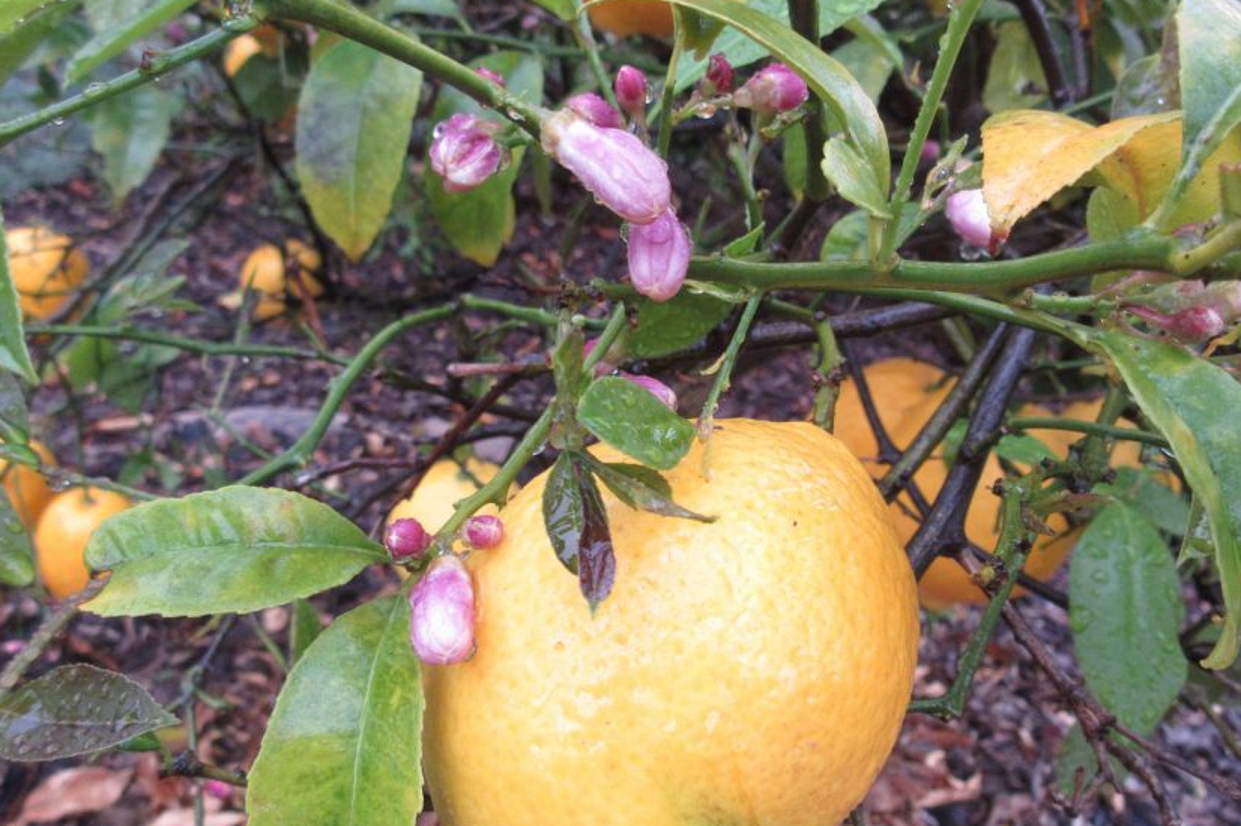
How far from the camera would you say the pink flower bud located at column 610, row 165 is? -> around 0.194 meters
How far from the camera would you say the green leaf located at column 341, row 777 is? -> around 0.205 meters
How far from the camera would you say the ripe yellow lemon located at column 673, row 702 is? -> around 0.203 meters
